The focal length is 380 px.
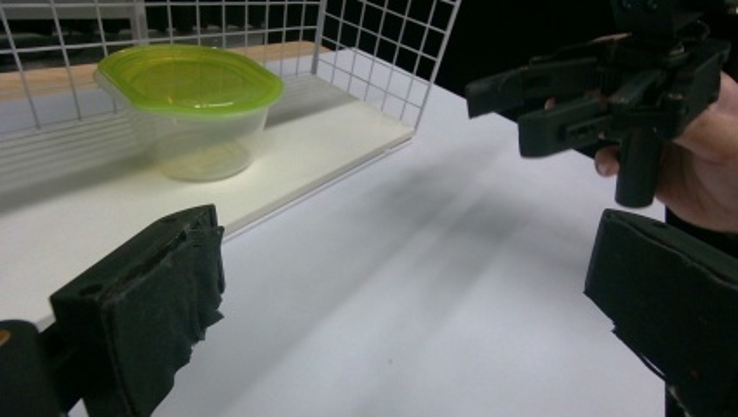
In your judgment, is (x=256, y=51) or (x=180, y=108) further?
(x=256, y=51)

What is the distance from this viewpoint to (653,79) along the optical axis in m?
0.196

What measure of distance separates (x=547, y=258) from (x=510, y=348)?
0.110 meters

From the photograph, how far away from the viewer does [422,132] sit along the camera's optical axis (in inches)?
17.36

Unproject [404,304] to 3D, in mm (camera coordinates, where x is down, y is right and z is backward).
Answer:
(61, 22, -240)

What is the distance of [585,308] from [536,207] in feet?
0.396

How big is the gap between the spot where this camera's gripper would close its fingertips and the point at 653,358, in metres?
0.065

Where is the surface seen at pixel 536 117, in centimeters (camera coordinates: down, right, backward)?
(-4.5, 8.2, -18.5)

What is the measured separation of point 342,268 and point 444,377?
0.300 ft

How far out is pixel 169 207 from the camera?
23.5 centimetres

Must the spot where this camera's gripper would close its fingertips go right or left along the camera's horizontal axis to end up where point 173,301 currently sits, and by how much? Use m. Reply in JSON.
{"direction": "left", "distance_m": 0.046}

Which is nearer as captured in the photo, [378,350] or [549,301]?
[378,350]

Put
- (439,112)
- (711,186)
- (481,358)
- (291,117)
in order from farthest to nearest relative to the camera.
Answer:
(439,112)
(291,117)
(711,186)
(481,358)

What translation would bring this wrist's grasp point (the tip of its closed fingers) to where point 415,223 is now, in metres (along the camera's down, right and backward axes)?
(0.004, 0.028, -0.194)

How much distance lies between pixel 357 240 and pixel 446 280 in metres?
0.069

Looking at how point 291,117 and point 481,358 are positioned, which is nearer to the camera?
point 481,358

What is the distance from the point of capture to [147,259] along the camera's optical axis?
0.211 ft

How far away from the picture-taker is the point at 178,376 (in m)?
0.175

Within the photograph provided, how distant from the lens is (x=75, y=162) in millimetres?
245

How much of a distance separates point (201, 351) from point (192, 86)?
187 mm

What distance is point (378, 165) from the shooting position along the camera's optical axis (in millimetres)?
363

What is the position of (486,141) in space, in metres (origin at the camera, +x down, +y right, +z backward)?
(-0.083, 0.144, -0.465)

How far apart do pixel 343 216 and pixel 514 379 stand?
158 mm

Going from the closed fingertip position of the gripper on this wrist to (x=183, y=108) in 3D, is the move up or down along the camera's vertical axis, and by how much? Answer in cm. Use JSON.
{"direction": "up", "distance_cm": 6.3}

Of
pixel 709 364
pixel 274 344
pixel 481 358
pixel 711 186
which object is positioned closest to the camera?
pixel 709 364

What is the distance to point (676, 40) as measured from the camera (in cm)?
21.2

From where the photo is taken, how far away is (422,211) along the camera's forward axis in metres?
0.322
